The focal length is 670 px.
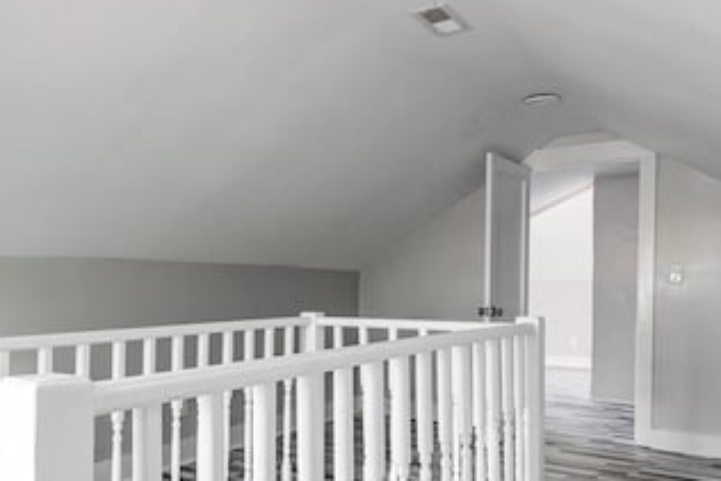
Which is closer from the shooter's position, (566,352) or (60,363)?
(60,363)

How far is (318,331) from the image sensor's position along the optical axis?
3.02 meters

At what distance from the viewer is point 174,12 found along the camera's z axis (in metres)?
2.23

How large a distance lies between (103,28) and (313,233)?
2.53m

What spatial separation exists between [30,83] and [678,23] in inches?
76.8

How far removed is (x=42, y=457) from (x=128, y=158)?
224 centimetres

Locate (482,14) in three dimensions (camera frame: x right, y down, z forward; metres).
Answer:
(0.47, -0.91, 2.85)

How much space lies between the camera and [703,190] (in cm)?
465

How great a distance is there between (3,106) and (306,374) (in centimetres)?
163

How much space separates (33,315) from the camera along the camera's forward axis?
9.91ft

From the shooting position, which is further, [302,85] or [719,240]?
[719,240]

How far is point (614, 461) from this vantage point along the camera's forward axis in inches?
167

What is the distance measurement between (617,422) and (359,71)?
370 cm

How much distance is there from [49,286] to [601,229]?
16.5 feet

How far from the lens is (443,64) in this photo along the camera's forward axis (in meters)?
3.37

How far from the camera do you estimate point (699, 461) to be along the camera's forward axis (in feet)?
14.3

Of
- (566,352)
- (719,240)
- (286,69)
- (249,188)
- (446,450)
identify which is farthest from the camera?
(566,352)

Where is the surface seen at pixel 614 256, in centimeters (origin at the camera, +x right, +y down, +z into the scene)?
(226, 16, 647)

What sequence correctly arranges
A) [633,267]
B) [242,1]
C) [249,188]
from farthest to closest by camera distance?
[633,267], [249,188], [242,1]

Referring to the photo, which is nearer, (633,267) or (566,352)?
(633,267)

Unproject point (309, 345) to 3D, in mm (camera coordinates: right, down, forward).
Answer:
(-247, 478, 2986)

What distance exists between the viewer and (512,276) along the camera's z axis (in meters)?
4.34

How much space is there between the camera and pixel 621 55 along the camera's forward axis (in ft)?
8.28
